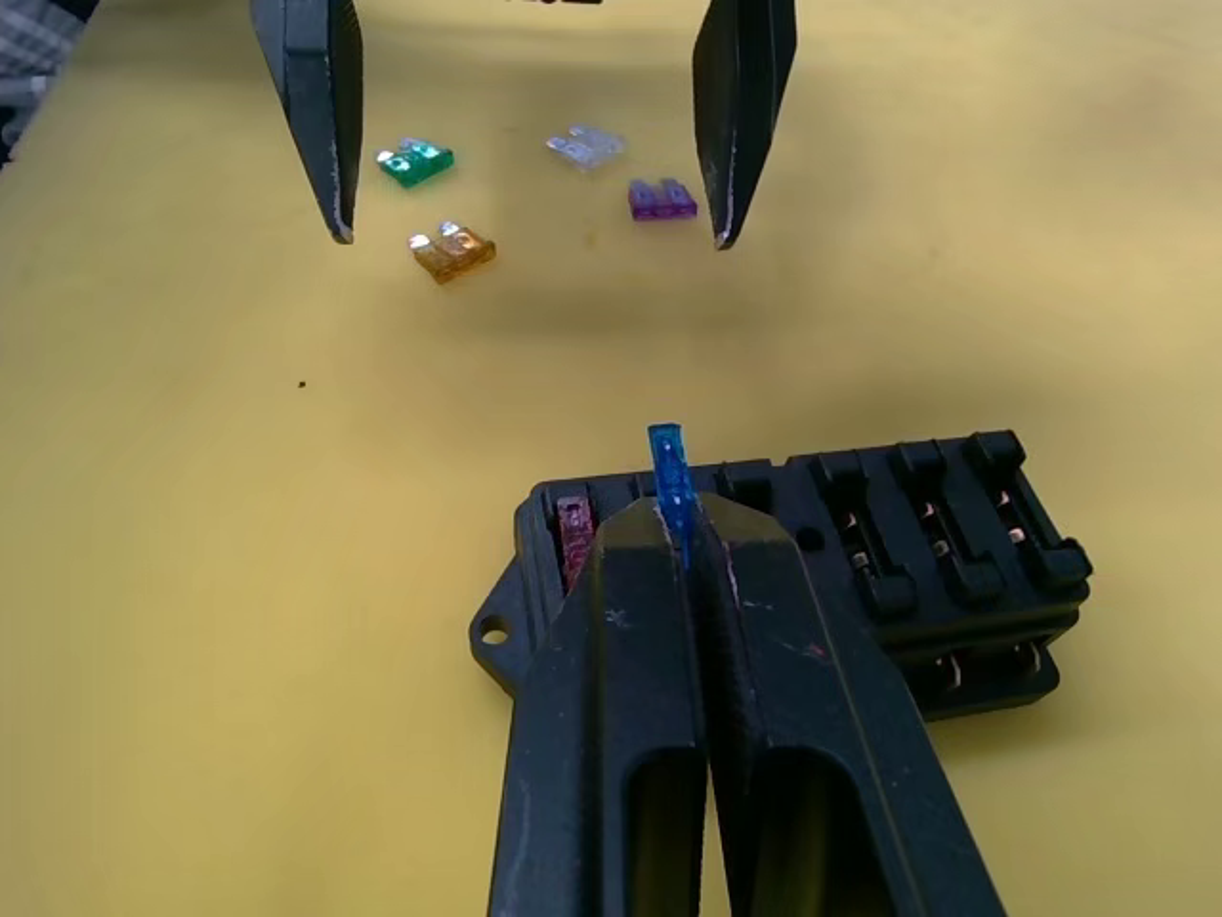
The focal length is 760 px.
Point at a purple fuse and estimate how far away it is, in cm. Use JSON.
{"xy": [652, 201], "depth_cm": 21.8}
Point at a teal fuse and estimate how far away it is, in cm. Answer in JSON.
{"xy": [417, 161], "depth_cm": 21.8}
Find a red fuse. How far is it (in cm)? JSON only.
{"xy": [575, 514], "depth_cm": 13.4}
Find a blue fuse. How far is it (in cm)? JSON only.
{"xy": [676, 497], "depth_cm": 9.6}
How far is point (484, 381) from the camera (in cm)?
17.7
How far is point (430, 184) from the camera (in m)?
0.220
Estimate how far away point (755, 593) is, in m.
0.070
